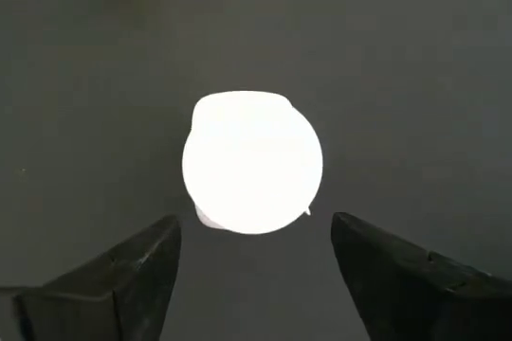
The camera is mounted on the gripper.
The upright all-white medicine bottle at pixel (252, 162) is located 31 mm from the end effector's fingertips.
